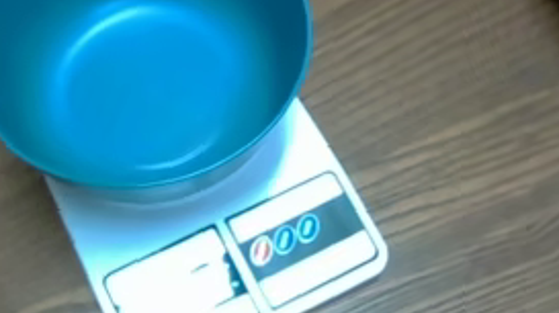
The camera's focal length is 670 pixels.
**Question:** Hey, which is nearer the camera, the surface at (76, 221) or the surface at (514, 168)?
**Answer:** the surface at (76, 221)

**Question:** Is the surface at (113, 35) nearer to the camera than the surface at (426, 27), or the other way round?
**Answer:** the surface at (113, 35)

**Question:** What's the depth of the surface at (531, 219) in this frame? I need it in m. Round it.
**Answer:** approx. 0.40 meters

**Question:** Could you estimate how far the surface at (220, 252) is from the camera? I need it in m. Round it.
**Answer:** approx. 0.35 meters

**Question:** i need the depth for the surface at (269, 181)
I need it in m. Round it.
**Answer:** approx. 0.37 meters

